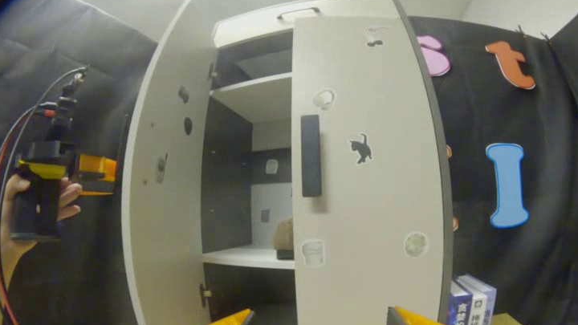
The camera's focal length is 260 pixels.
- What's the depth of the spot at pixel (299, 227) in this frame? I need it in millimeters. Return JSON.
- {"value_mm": 390}
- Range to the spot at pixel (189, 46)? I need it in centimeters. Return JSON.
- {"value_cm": 52.2}
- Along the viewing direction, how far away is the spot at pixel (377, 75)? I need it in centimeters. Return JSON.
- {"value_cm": 43.8}
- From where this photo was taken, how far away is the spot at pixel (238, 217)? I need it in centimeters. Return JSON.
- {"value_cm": 70.8}
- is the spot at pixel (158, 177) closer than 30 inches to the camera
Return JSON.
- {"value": true}
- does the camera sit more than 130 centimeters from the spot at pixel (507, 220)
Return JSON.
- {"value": false}
